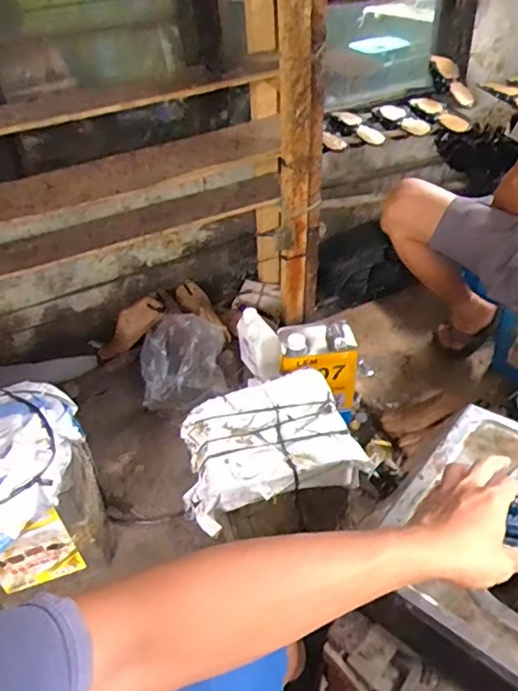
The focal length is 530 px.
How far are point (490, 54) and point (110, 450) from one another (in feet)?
5.317

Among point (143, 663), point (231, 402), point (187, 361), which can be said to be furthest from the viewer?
point (187, 361)

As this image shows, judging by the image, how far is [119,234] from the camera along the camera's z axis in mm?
1320

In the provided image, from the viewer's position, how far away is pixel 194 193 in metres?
1.443

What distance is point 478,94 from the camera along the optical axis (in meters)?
1.509

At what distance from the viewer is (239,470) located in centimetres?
88.9

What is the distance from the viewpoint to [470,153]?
1584 mm

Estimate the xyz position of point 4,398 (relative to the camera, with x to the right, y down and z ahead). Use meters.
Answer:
(-0.453, 0.094, 0.944)

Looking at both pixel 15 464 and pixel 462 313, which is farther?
pixel 462 313

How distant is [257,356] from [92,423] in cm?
44.2

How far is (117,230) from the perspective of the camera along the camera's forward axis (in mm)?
1316

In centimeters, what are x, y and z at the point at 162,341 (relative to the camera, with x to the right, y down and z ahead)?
(-26.6, -1.0, 146.6)

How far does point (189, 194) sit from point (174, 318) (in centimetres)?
33.7

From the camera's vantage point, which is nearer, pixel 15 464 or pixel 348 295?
pixel 15 464

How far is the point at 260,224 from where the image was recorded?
5.099ft

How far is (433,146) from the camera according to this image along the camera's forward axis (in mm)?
1685

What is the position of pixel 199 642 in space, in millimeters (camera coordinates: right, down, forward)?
(-37, 184, 330)

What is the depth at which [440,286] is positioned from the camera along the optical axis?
1.234m

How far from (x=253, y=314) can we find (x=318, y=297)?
0.330 m

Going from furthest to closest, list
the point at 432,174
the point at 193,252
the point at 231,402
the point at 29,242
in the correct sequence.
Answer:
1. the point at 432,174
2. the point at 193,252
3. the point at 29,242
4. the point at 231,402

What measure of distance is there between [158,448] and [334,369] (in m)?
0.463

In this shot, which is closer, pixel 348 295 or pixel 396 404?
pixel 396 404

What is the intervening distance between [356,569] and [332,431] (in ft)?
1.814
